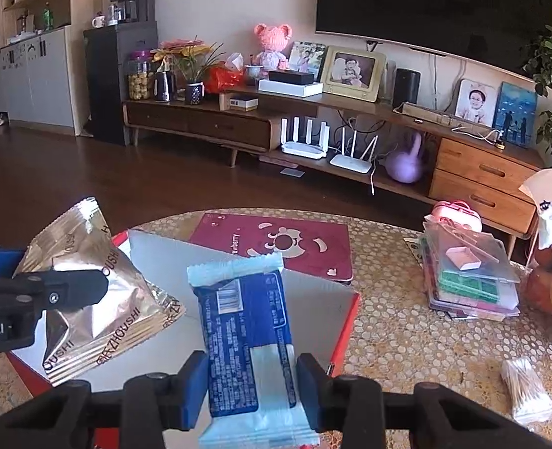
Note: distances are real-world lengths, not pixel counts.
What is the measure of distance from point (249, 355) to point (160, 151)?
247.8 centimetres

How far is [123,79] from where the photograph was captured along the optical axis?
2295 millimetres

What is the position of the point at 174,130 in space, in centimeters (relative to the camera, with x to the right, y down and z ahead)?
(-62.8, -60.6, 224.7)

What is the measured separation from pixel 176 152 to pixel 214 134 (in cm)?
42.3

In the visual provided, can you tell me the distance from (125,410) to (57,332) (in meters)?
0.12

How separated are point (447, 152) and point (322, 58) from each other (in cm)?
89.5

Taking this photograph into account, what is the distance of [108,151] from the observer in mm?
2467

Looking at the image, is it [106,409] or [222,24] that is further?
[222,24]

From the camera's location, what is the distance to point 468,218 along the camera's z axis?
4.651ft

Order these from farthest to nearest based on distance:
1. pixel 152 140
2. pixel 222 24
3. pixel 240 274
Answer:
pixel 152 140
pixel 222 24
pixel 240 274

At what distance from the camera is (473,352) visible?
421mm

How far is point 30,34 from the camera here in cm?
275.5

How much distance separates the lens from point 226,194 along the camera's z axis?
6.243 feet

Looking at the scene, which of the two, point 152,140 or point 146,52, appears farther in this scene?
point 152,140

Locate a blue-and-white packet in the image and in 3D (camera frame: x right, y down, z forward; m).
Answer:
[244,326], at (-0.013, 0.043, 0.152)

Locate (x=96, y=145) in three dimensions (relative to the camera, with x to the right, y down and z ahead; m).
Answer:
(-1.356, -0.638, 2.580)

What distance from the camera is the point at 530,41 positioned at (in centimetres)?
127.0

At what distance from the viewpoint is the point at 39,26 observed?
2.81 m
